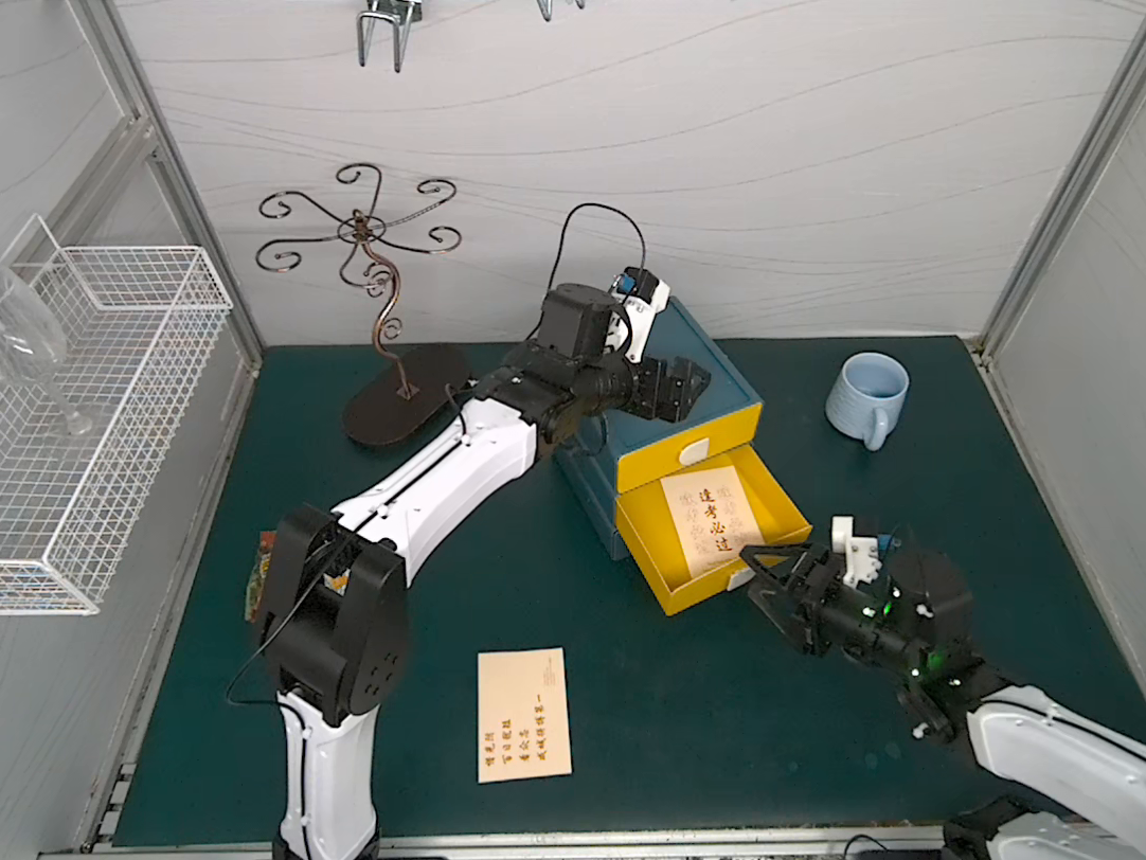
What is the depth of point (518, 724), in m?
0.86
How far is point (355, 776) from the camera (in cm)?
60.7
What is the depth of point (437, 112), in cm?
96.6
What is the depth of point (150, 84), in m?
0.93
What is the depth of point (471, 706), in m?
0.87
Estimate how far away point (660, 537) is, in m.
0.94
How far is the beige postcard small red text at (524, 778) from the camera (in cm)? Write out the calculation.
Edge pixels: (479, 784), (570, 772)
True span ≈ 9.8 cm
Apparent span = √((570 − 479)² + (784 − 772)²) = 92 px
Focal length ≈ 770 px
Depth = focal length × true span / apparent span = 770 × 9.8 / 92 = 82.0 cm
